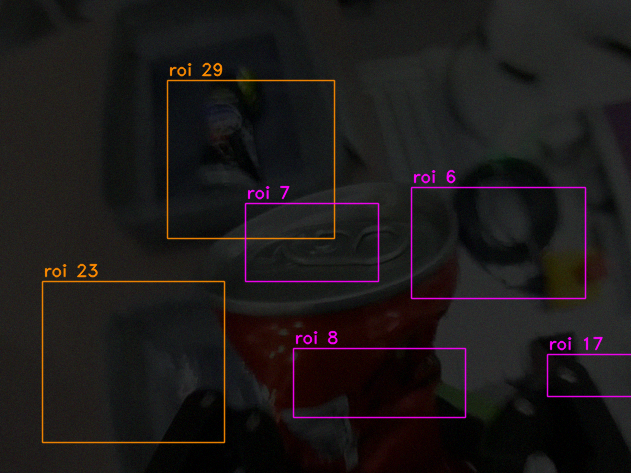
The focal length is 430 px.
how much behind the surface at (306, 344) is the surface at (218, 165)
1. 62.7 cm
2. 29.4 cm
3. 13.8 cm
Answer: 2. 29.4 cm
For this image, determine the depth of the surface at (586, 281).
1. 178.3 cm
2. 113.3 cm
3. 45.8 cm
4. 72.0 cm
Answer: 3. 45.8 cm
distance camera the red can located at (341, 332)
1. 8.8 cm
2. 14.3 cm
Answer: 1. 8.8 cm
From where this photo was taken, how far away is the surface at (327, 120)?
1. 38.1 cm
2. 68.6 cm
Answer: 1. 38.1 cm
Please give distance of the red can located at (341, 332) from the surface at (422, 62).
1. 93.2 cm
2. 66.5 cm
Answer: 2. 66.5 cm
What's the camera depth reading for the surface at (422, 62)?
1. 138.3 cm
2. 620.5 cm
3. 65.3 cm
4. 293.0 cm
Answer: 3. 65.3 cm
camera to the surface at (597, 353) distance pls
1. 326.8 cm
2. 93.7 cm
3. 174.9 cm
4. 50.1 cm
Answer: 4. 50.1 cm
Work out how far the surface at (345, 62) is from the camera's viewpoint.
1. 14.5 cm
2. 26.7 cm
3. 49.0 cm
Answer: 3. 49.0 cm
